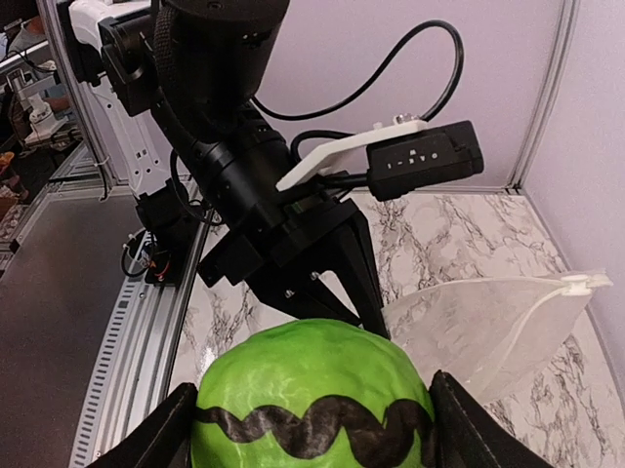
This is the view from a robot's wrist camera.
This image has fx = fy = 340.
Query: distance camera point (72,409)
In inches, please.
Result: about 14.7in
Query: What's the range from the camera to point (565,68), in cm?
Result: about 50.3cm
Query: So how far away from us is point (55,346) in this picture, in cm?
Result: about 44.7cm
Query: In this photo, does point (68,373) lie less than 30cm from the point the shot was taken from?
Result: no
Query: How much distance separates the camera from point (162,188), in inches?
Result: about 19.2in
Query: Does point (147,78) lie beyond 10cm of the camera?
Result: yes
